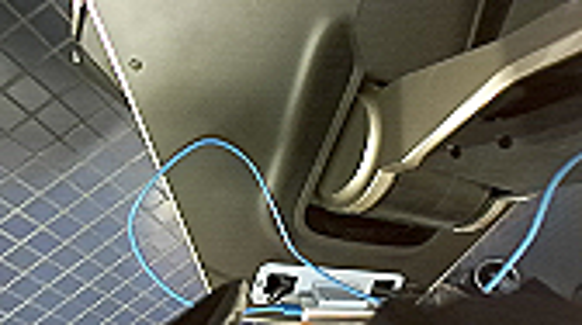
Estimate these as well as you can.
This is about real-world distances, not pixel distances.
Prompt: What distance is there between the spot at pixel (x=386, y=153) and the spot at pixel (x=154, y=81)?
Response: ~8.0 in

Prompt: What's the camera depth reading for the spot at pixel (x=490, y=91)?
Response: ~7.9 in

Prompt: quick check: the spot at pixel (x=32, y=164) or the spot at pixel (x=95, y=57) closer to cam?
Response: the spot at pixel (x=95, y=57)

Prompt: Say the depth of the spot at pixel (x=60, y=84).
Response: ~19.8 in

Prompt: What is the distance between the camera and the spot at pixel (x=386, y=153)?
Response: ~9.8 in

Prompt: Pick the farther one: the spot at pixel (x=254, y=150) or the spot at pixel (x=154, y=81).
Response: the spot at pixel (x=254, y=150)

